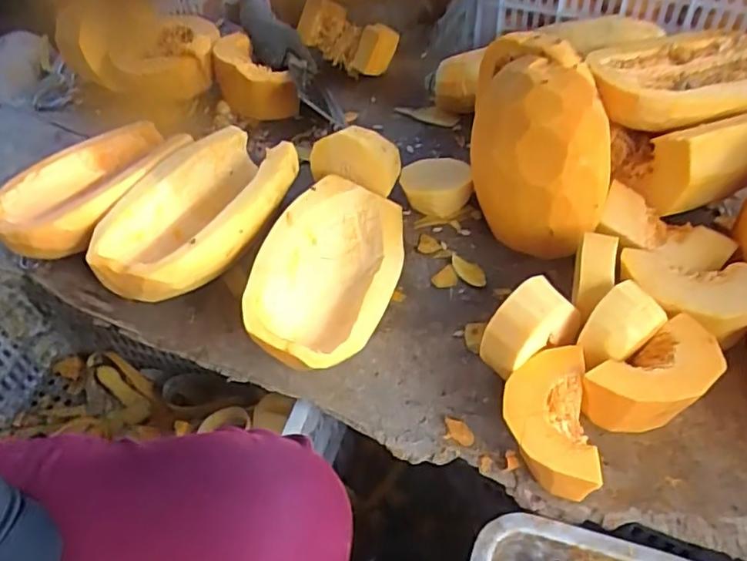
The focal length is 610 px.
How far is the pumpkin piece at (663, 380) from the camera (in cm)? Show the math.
Endpoints: (590, 420), (716, 340)
Real span ≈ 13.2 cm
Span in the image = √((716 - 590)² + (420 - 340)²) = 149 px
Depth = focal length × real span / span in the image = 610 × 13.2 / 149 = 54.0 cm
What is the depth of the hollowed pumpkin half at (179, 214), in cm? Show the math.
Endpoints: (127, 298), (285, 140)
Real span ≈ 25.5 cm
Span in the image = √((285 - 127)² + (298 - 140)²) = 223 px
Depth = focal length × real span / span in the image = 610 × 25.5 / 223 = 69.8 cm
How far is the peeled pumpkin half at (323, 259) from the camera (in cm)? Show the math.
Endpoints: (365, 188), (281, 361)
Real span ≈ 20.6 cm
Span in the image = √((365 - 281)² + (361 - 188)²) = 192 px
Depth = focal length × real span / span in the image = 610 × 20.6 / 192 = 65.4 cm
